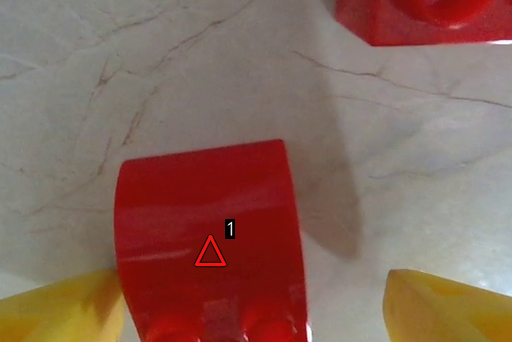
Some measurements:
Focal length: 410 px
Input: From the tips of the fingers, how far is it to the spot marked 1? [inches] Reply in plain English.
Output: The gap between the jaw tips and the spot marked 1 is about 1.3 inches.
